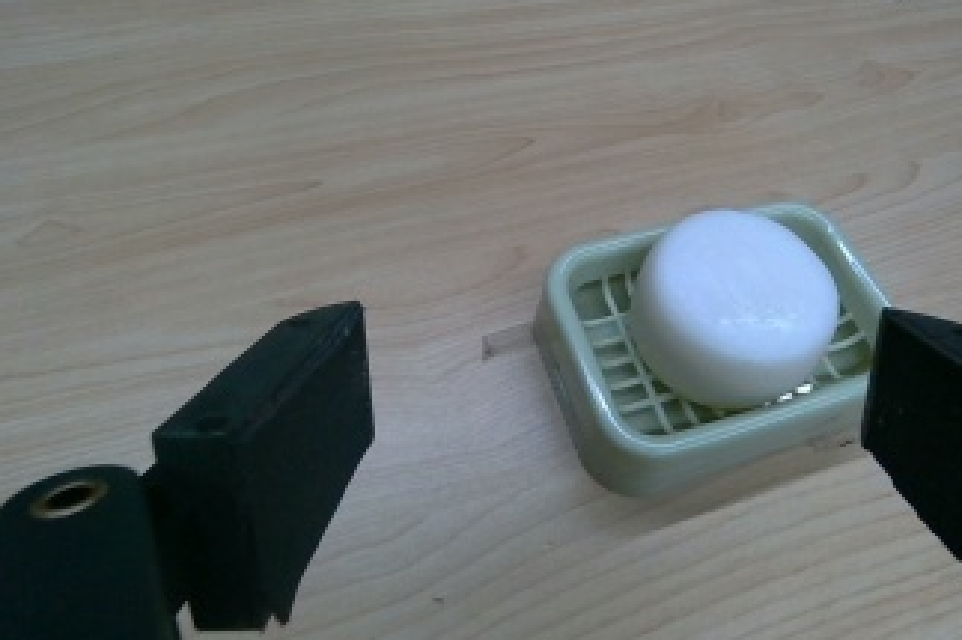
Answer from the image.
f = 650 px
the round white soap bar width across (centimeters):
6.3
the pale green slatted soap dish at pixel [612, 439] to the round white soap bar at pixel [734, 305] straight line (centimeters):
5.6
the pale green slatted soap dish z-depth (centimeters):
19.9
